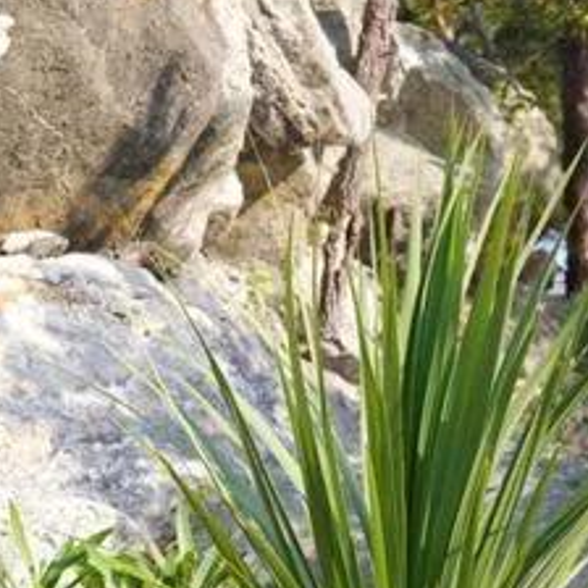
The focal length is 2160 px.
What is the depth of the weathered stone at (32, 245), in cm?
933.6
